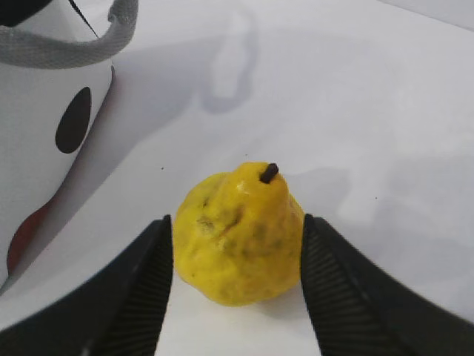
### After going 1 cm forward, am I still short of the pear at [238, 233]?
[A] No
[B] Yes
[B]

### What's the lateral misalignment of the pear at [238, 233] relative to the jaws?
right: 0.2 cm

